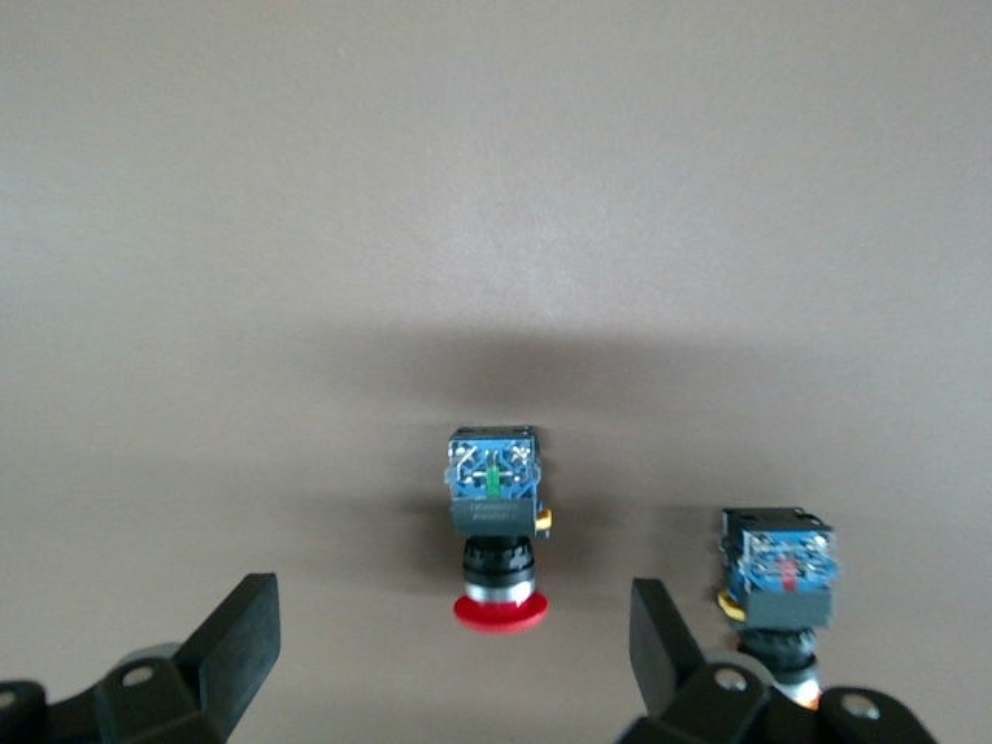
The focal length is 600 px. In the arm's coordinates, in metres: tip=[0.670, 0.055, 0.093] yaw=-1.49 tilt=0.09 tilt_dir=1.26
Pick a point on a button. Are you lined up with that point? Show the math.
Button: at (498, 537)
Spot straight below the gripper: (484, 515)
Offset right in the image: about 0.004 m
Offset up in the image: about -0.010 m
Image right, in the arm's axes = (cos(yaw), sin(yaw)) = (cos(-1.49), sin(-1.49)) = (0.081, -0.997)
Image up, in the arm's axes = (-sin(yaw), cos(yaw)) = (0.997, 0.081)
Move = offset right * image right + offset up * image up = 0.004 * (0.081, -0.997) + (-0.010) * (0.997, 0.081) = (-0.010, -0.005) m
Goal = tip + move = (0.670, 0.055) + (-0.010, -0.005) = (0.660, 0.050) m
Length of the move = sqrt((-0.010)^2 + (-0.005)^2) = 0.011 m
Lined up (within 0.02 m)? 0.011 < 0.02, so yes
